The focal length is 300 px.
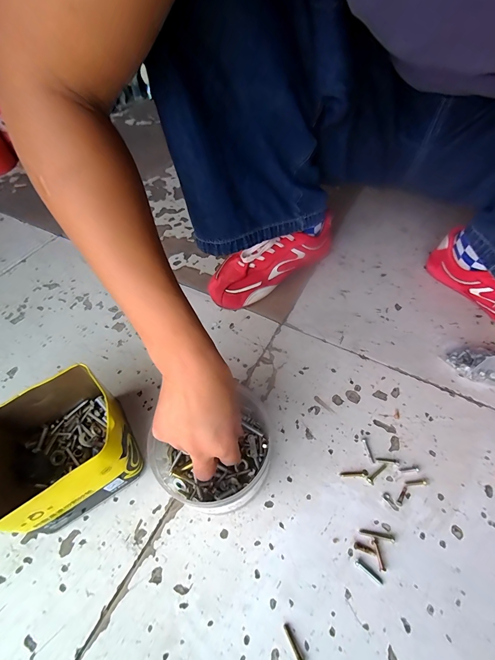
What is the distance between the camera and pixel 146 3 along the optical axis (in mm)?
167

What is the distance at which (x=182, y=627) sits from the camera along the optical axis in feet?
0.846

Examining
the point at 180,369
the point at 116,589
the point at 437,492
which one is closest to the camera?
the point at 180,369

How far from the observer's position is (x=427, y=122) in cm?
33.2

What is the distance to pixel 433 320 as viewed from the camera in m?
0.450

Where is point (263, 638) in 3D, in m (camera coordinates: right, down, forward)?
(0.014, 0.263, 0.253)

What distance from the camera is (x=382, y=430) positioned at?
0.352 meters

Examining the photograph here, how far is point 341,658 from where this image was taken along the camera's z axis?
0.799 feet

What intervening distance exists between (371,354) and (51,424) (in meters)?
0.416

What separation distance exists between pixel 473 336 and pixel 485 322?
0.040 meters

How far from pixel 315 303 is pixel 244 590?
0.363 meters

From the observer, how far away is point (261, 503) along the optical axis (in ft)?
1.020

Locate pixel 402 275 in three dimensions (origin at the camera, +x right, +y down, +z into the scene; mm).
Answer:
(264, -94, 505)

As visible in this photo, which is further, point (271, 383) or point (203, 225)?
point (271, 383)

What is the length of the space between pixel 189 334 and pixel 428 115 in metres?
0.352

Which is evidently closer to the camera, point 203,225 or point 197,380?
point 197,380

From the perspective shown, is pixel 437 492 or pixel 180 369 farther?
pixel 437 492

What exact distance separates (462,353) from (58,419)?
518 mm

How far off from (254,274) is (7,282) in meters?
0.454

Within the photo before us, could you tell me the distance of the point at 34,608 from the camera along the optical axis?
27.0 centimetres

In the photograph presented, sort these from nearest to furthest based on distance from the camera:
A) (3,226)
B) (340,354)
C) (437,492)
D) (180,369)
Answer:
1. (180,369)
2. (437,492)
3. (340,354)
4. (3,226)

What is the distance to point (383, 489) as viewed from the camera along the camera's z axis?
31.6cm

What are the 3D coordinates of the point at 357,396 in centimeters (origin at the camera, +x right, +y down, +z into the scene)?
(14.0, 8.4, 37.8)
